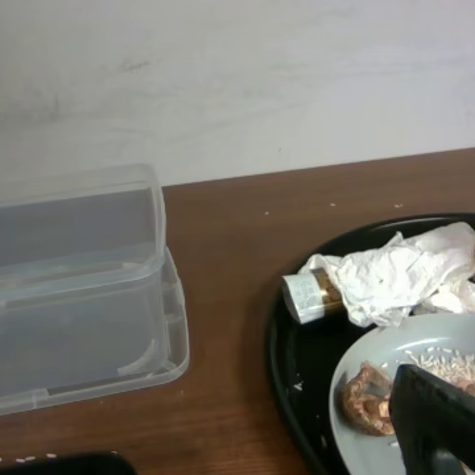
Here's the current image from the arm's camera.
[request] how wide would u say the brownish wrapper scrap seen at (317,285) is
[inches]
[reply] 1.5 inches.
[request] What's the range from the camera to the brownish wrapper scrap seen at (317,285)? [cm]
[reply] 33.2 centimeters.
